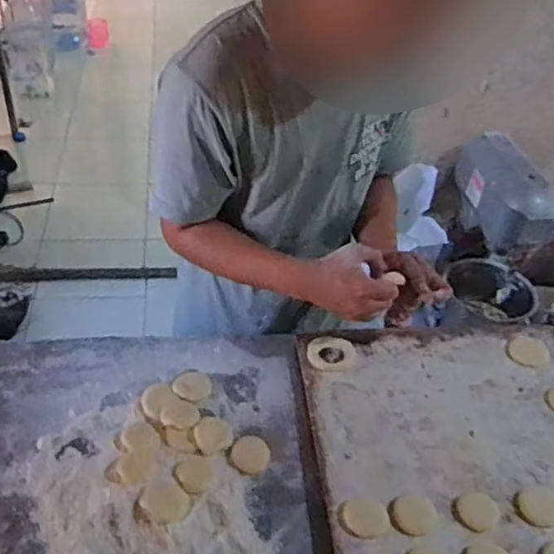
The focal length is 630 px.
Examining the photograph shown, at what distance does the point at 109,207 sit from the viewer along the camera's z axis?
2.53 meters

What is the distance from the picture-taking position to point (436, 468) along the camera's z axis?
80.3cm

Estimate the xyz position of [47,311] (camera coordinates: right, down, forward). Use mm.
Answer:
(-786, 118, 2122)

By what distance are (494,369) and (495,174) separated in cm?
98.1

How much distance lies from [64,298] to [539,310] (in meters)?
1.57

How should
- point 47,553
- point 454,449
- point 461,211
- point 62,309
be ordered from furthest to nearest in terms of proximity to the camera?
point 62,309 → point 461,211 → point 454,449 → point 47,553

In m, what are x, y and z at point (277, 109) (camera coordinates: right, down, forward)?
(0.000, -0.220, 0.834)

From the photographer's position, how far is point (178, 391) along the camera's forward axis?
85.6 centimetres

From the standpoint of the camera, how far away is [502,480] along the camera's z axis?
794 mm

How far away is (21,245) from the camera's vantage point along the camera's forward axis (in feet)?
7.37

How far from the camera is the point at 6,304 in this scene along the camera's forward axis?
207.0 cm

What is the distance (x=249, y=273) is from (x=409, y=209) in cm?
110.4

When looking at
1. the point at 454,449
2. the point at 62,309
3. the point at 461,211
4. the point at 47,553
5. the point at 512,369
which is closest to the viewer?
the point at 47,553

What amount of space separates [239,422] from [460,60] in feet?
4.53

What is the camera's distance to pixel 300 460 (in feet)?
2.69

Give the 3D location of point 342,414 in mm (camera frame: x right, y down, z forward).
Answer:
(88, 185, 843)

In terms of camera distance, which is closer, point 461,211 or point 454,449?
point 454,449

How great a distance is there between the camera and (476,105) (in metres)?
1.88

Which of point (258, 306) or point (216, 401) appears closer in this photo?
point (216, 401)

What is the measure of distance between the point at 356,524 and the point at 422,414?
7.76 inches

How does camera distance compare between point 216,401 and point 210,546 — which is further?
point 216,401

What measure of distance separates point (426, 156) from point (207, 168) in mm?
1342

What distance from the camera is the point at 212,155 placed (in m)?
0.84
